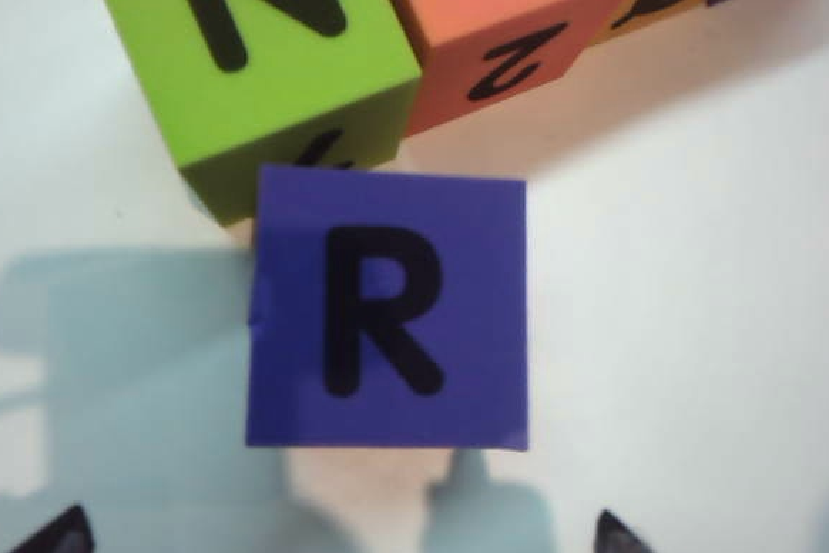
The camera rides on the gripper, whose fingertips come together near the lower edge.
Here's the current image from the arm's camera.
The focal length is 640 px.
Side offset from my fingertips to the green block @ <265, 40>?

1.7 cm to the left

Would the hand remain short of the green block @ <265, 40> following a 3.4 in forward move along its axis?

No

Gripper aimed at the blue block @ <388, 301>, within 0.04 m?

Yes

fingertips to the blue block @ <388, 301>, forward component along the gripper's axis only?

Approx. 3.6 cm

